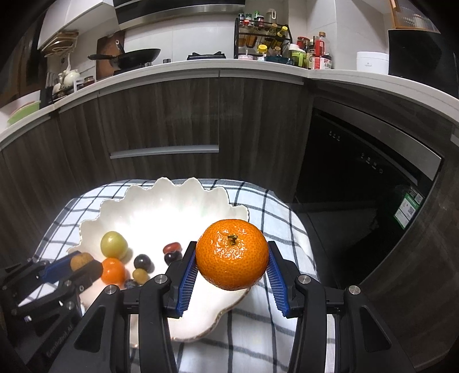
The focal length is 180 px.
d(the yellow-green fruit near [114, 245], the tangerine near [231, 250]) (m) = 0.220
front-most of the yellow-green fruit near [114, 245], the tangerine near [231, 250] = tangerine
the tangerine near [231, 250] width estimate (m) = 0.042
